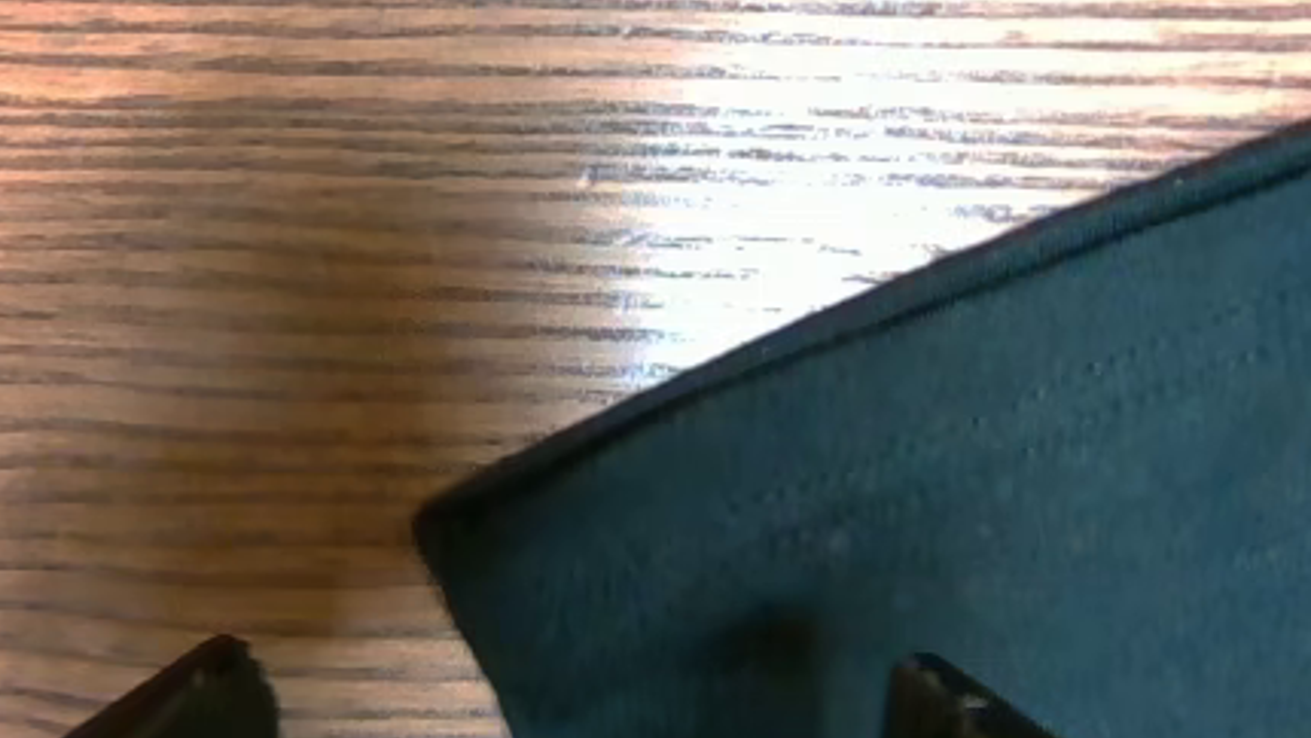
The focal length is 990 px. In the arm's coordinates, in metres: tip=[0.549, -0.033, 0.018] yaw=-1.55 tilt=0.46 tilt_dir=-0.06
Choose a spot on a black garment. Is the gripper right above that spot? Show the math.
Black garment: pixel (1132, 465)
Spot straight below the gripper: (561, 631)
Offset right in the image ≈ 0.067 m
Offset up in the image ≈ 0.020 m
Image right, in the arm's axes = (cos(yaw), sin(yaw)) = (cos(-1.55), sin(-1.55)) = (0.021, -1.000)
Image up, in the arm's axes = (-sin(yaw), cos(yaw)) = (1.000, 0.021)
Move = offset right × image right + offset up × image up = 0.067 × (0.021, -1.000) + 0.020 × (1.000, 0.021) = (0.021, -0.067) m
Target = tip + move = (0.549, -0.033) + (0.021, -0.067) = (0.570, -0.100) m
Length of the move = √(0.021² + (-0.067)²) = 0.070 m
Lined up (within 0.02 m)? 0.070 ≥ 0.02, so no
